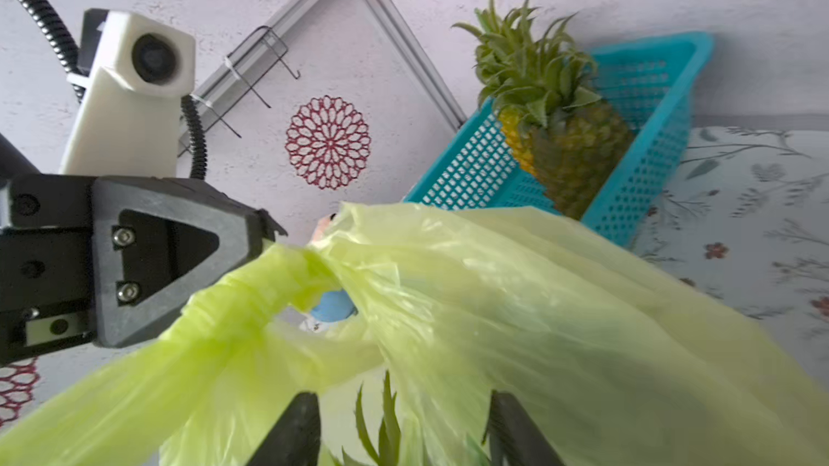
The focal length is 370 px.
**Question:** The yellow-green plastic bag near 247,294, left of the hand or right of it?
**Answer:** left

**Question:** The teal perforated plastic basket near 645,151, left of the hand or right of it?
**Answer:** right

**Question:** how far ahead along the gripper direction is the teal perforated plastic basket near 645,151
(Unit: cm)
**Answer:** 22.5cm

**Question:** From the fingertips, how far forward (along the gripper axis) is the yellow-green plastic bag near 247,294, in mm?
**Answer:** 27mm

